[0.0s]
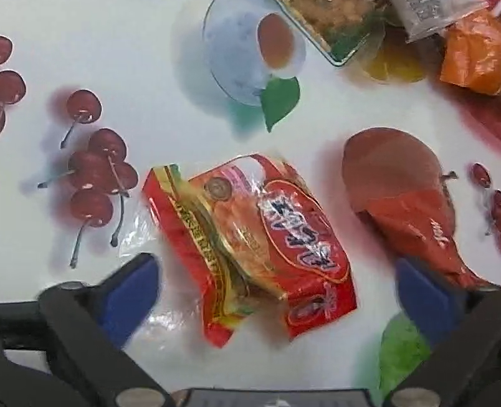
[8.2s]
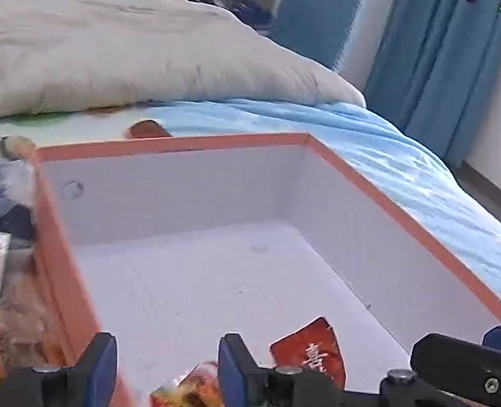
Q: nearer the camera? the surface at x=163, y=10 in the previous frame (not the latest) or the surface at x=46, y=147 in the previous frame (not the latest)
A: The surface at x=46, y=147 in the previous frame (not the latest)
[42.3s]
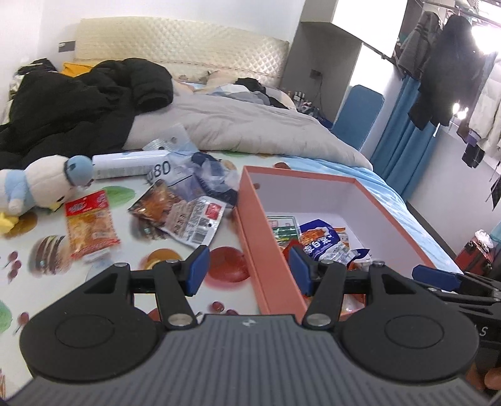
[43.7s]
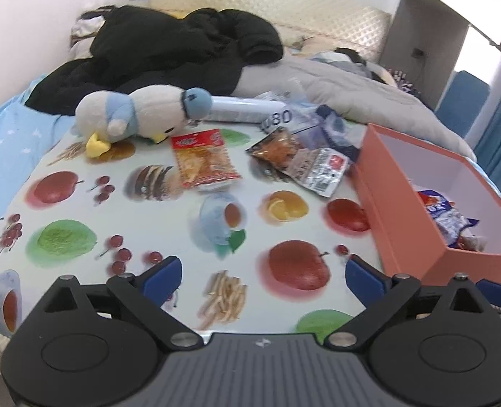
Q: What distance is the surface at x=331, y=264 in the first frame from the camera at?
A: 201 mm
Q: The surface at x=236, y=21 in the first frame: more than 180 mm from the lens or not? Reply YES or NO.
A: YES
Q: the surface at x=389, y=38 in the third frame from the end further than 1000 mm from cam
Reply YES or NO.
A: YES
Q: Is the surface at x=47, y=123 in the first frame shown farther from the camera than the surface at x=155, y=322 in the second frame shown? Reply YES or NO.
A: NO
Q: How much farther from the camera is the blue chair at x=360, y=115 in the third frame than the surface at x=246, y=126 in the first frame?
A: 1381 mm
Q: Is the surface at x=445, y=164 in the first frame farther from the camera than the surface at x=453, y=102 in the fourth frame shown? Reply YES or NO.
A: NO
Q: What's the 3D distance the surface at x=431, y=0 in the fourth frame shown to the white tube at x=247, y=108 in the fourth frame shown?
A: 1779 mm
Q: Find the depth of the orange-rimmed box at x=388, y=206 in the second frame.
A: 477 mm
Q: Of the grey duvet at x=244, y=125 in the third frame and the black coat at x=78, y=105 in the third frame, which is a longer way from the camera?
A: The grey duvet
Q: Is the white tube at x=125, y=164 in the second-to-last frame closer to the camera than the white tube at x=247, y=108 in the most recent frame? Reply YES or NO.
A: YES
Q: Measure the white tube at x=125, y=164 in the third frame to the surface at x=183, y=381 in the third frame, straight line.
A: 547 mm
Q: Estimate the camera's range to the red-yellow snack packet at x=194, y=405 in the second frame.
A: 358 mm
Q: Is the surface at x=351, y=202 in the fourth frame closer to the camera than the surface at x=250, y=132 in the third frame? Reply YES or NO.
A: YES
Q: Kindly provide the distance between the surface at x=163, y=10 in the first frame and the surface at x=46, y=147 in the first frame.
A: 117 mm
